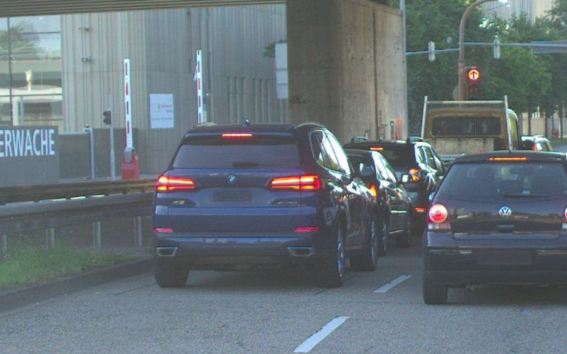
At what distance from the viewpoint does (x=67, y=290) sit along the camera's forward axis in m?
20.9

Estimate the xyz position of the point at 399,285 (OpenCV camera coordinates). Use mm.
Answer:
(1199, 1118, 21452)

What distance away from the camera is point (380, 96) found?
47621 mm

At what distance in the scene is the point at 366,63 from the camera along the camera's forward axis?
46.2 metres

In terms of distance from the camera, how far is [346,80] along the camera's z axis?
148 ft

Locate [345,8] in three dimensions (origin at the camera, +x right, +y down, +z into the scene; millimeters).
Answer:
(1336, -3642, 45205)

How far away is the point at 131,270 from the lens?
2349 centimetres

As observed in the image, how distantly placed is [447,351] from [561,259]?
400 centimetres

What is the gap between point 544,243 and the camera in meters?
18.8

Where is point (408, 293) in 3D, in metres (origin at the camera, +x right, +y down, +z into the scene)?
(1.22, 1.13, 20.22)

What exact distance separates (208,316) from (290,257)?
349 cm

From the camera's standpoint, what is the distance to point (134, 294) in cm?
2036

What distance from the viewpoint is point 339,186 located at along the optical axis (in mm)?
21347

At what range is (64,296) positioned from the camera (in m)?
20.4
